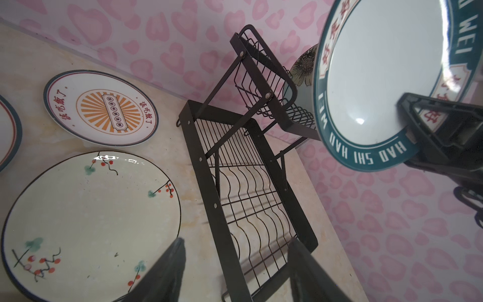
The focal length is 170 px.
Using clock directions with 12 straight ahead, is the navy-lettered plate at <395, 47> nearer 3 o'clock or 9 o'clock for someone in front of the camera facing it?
9 o'clock
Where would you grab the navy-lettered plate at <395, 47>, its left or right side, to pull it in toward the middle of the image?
left
